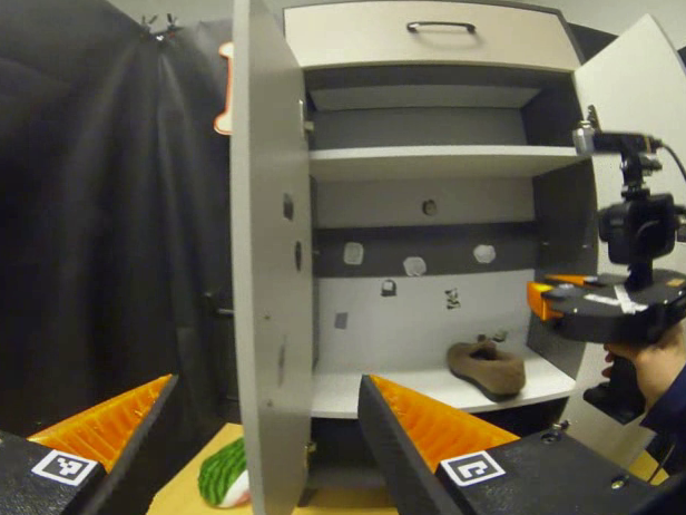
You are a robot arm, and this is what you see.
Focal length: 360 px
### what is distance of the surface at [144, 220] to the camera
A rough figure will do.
Approximately 77 cm.

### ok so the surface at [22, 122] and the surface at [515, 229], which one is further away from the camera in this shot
The surface at [515, 229].

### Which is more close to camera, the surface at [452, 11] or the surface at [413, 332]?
The surface at [452, 11].

